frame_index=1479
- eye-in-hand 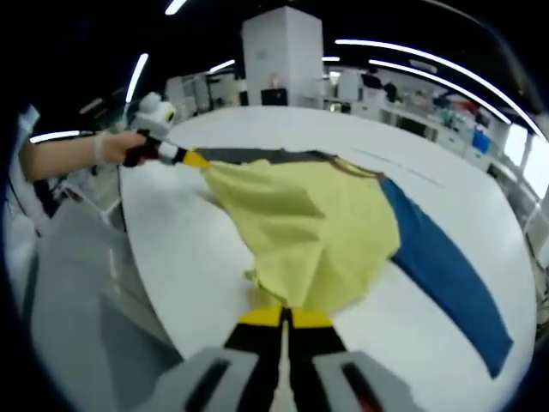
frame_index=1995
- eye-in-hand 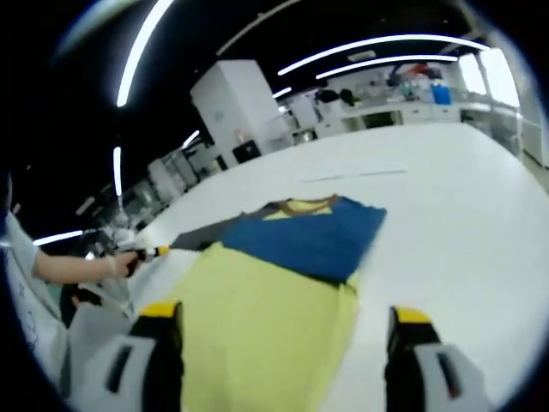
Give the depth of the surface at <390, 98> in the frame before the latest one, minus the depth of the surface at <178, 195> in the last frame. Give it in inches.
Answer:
-67.2 inches
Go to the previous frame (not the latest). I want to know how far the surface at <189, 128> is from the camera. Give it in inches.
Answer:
approximately 36.4 inches
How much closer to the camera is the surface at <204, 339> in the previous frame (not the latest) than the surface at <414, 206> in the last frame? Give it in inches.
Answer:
4.0 inches
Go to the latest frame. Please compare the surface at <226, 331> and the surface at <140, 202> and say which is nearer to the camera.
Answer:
the surface at <226, 331>
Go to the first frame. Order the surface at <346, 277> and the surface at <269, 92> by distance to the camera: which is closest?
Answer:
the surface at <346, 277>
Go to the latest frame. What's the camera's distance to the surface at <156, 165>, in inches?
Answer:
approximately 177.6 inches
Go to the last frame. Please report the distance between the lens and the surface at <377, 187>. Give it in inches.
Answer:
approximately 13.3 inches
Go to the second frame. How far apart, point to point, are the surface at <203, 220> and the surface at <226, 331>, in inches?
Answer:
approximately 20.1 inches
